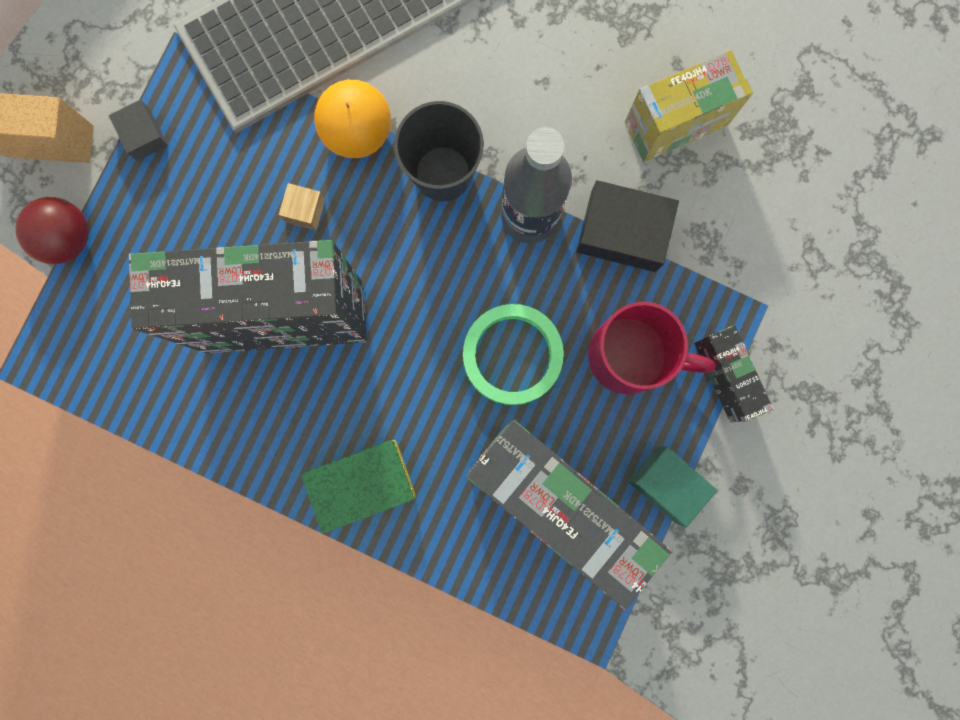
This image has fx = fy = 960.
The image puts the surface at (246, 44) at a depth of 38.9 inches.
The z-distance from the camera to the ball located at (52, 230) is 36.4 inches.
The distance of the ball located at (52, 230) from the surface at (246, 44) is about 10.6 inches.
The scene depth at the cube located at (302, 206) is 37.7 inches.
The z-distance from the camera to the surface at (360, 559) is 62.4 inches.
